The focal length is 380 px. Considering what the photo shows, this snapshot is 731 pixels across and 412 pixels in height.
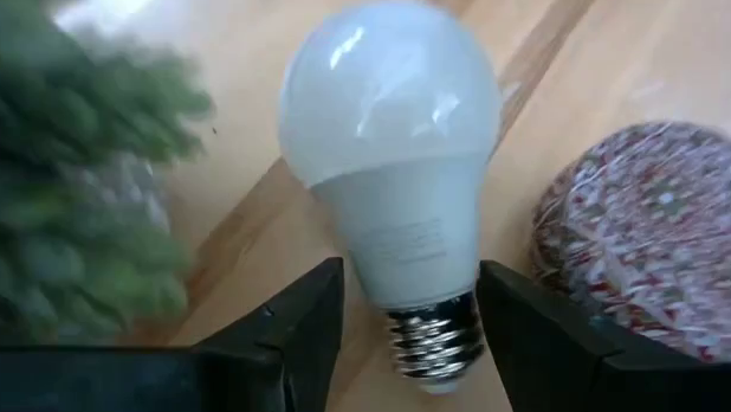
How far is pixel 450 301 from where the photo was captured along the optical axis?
9.3 cm

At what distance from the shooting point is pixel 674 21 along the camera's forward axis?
0.506 ft

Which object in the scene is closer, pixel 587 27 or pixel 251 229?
pixel 251 229

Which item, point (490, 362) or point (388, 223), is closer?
point (388, 223)

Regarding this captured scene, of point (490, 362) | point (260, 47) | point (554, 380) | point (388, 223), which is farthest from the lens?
point (260, 47)

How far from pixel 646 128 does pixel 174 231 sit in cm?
13.3

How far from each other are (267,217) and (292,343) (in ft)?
0.213

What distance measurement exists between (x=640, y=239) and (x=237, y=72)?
5.17 inches

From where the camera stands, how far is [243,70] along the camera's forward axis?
137 mm

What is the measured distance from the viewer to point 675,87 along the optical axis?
14.4 centimetres

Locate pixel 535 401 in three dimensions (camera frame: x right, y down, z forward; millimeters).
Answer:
(32, 37, 72)

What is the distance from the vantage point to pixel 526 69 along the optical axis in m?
0.143

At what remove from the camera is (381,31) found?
3.35 inches

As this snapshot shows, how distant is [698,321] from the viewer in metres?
0.079

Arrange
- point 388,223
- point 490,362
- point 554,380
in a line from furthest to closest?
1. point 490,362
2. point 388,223
3. point 554,380

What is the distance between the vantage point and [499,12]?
5.96 inches

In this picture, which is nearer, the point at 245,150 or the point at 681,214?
the point at 681,214

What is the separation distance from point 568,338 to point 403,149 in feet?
0.157

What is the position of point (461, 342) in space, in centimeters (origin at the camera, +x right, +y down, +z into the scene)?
(2.4, 3.4, 9.5)

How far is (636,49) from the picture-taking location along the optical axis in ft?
0.488

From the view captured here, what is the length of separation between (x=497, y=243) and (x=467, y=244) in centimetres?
3.1

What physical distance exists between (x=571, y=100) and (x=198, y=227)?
0.137m

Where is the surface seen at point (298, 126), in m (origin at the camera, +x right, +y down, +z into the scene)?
(-0.016, -0.019, 0.090)
